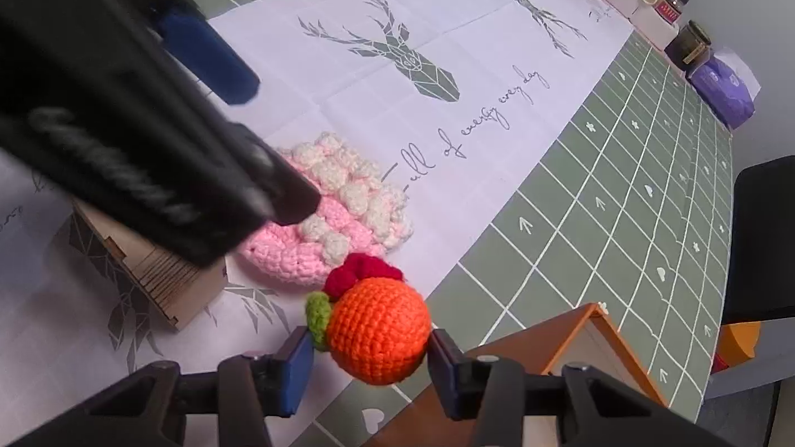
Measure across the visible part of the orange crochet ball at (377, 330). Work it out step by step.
True size ≈ 3.8 cm
Endpoints: (363, 382), (392, 279)
Apparent size = √((392 − 363)² + (382 − 279)²) = 107 px
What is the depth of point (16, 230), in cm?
20.1
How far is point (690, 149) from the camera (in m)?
0.486
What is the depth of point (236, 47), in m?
0.311
